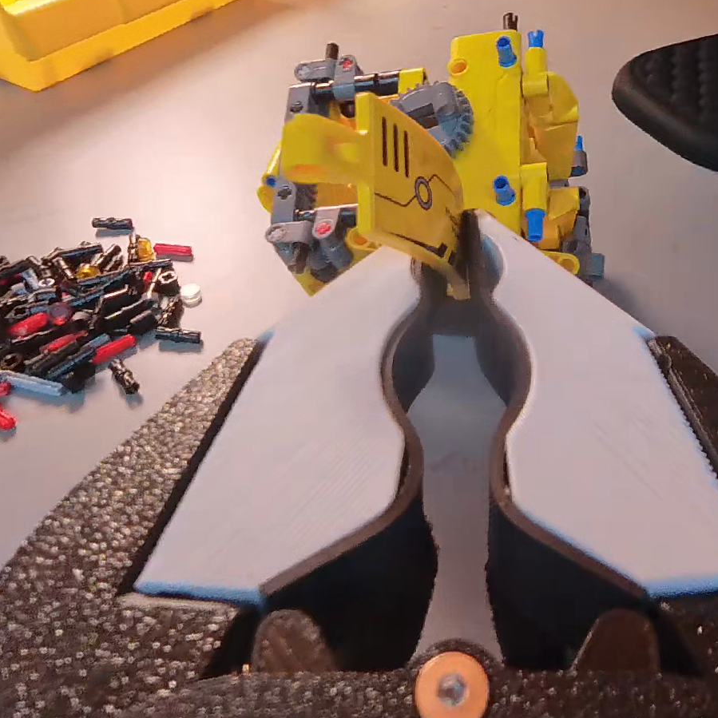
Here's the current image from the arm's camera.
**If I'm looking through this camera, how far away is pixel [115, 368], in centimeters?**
25.3 centimeters

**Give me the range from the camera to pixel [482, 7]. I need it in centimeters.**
45.8 centimeters

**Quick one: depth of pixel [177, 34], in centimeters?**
44.0 centimeters

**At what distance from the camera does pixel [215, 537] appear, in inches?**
2.9 inches

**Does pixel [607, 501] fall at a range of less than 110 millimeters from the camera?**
Yes

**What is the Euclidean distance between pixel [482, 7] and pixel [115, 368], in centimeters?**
38.6 centimeters

